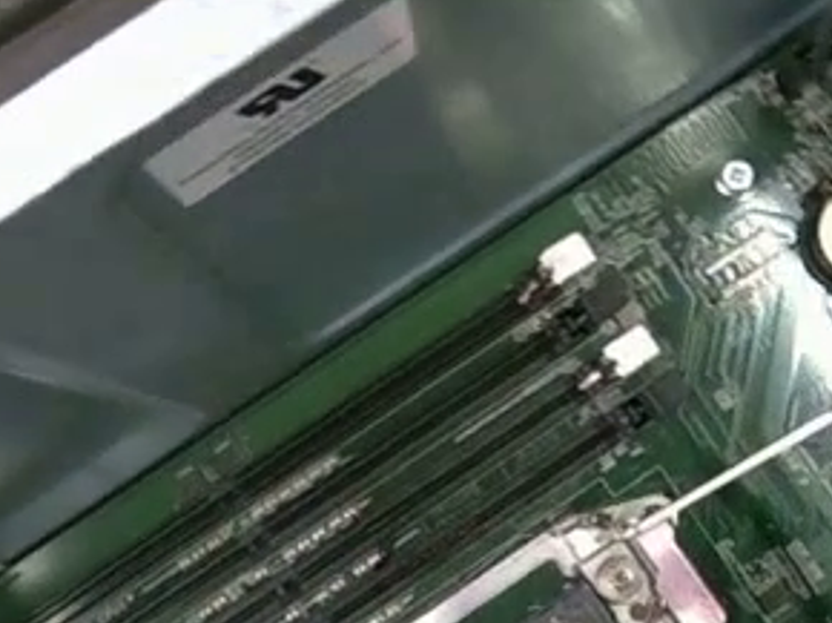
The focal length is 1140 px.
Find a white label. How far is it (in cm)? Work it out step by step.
Pixel: (368, 50)
Opposite edges: (163, 184), (412, 19)
Span in the image = √((412 − 163)² + (184 − 19)²) = 299 px
Real span ≈ 3.0 cm
Distance from the camera = focal length × real span / span in the image = 1140 × 3.0 / 299 = 11.4 cm
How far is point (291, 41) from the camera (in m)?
0.078
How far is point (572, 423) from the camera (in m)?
0.223
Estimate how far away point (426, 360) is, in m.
0.222
